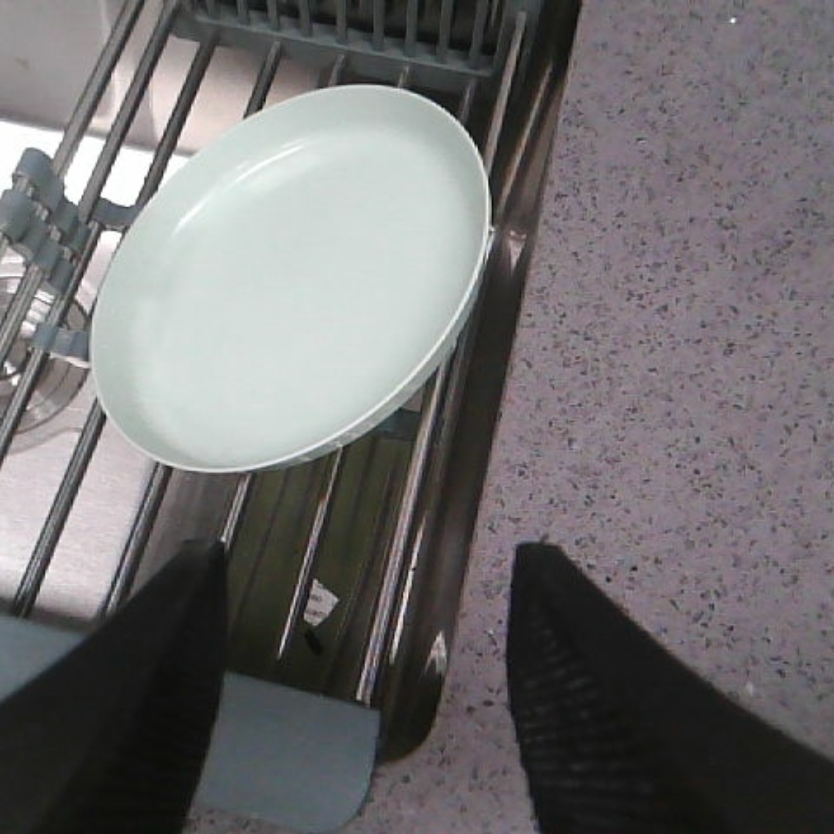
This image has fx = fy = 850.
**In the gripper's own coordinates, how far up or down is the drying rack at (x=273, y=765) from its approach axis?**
down: 10.4cm

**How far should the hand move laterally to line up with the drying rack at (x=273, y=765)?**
left: 2.6cm

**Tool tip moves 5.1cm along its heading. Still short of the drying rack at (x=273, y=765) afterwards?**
yes

